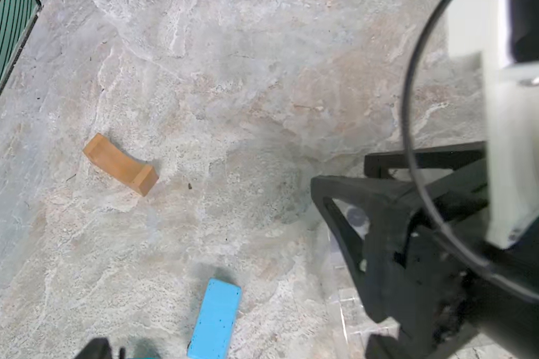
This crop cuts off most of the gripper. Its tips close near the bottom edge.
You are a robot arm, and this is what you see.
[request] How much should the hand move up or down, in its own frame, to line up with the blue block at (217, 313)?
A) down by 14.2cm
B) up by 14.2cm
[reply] A
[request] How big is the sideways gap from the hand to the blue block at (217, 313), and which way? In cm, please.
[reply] left by 1.8cm
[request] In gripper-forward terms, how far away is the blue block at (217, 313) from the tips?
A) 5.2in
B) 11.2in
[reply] A
